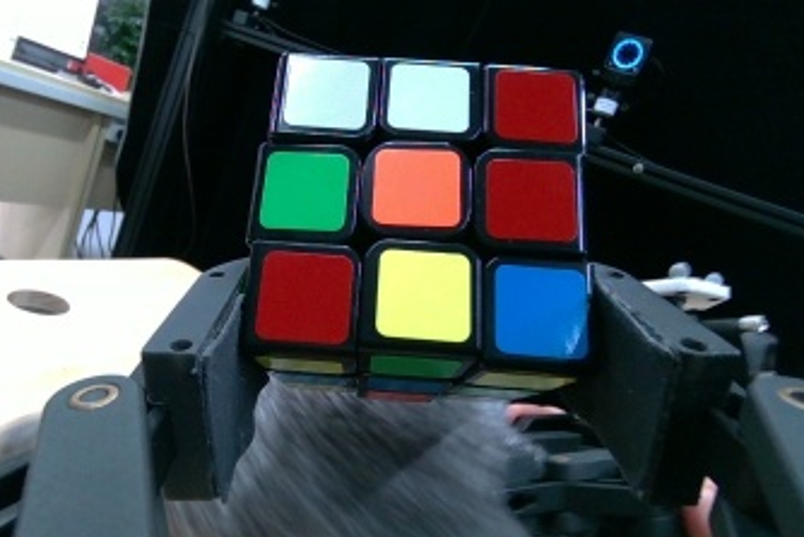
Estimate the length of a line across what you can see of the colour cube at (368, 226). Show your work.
True span ≈ 5.5 cm
Endpoints: (251, 221), (583, 237)
Span in pixels = sqrt((583 - 251)^2 + (237 - 221)^2) = 332 px
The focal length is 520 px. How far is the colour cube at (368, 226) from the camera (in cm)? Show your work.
Distance = focal length * true span / span in pixels = 520 * 5.5 / 332 = 8.6 cm
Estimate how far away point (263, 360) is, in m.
0.089
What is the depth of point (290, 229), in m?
0.089
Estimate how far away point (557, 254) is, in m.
0.084
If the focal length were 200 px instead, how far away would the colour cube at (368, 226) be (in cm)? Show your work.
Distance = focal length * true span / span in pixels = 200 * 5.5 / 332 = 3.3 cm
